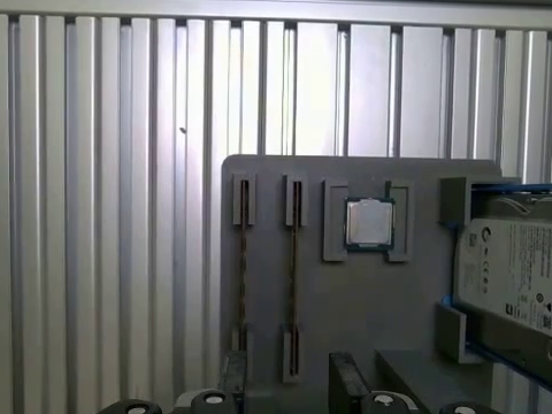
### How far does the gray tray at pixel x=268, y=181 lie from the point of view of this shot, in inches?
Approx. 12.9 inches.

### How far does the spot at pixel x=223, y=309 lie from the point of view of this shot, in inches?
Approx. 12.9 inches.

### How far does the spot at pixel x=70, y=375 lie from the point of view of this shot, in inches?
Approx. 12.9 inches.

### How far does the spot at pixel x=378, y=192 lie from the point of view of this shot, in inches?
Approx. 13.0 inches.

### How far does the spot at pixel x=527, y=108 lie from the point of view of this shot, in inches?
Approx. 13.8 inches.

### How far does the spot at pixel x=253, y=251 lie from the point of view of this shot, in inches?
Approx. 12.9 inches.

